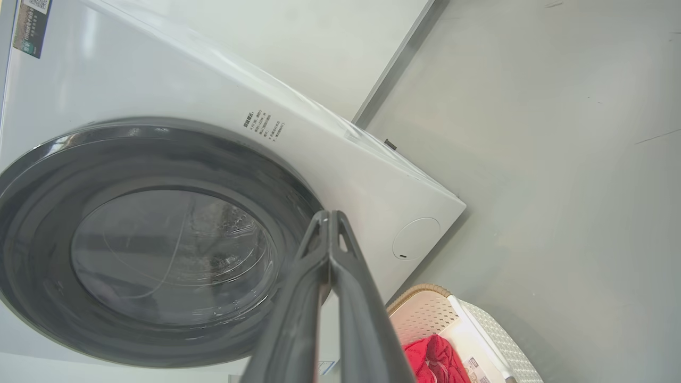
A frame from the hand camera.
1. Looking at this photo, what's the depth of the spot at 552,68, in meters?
0.516m
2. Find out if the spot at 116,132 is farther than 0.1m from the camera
yep
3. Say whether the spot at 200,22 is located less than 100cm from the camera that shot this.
yep
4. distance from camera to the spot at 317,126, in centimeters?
38.1cm
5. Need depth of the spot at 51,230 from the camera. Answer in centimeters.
32.7cm
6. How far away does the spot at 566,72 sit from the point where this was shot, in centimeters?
48.8cm
